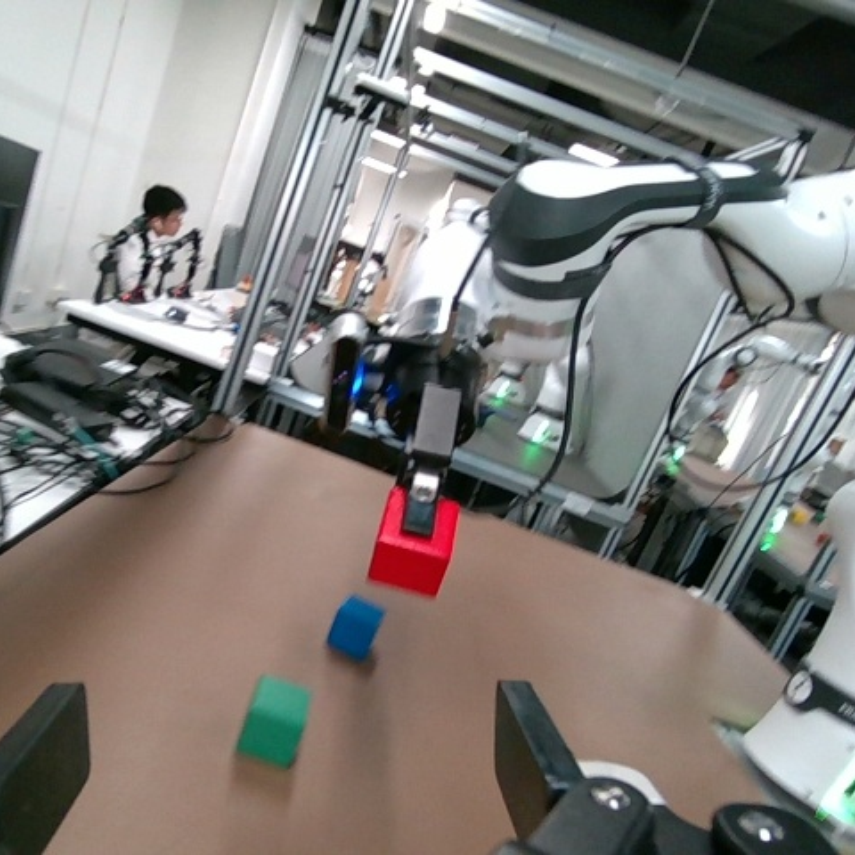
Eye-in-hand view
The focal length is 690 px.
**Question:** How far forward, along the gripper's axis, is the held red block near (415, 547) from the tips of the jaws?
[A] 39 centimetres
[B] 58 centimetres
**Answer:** [A] 39 centimetres

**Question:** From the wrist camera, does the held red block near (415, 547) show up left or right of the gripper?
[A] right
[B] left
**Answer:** [A] right

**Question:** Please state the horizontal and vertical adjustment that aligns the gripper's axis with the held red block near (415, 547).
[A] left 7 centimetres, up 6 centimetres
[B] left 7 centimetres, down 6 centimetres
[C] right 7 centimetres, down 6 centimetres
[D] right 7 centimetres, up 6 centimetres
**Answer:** [C] right 7 centimetres, down 6 centimetres

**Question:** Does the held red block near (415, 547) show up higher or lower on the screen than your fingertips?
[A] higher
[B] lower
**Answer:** [A] higher

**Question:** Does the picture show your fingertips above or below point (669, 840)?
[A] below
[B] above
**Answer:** [B] above

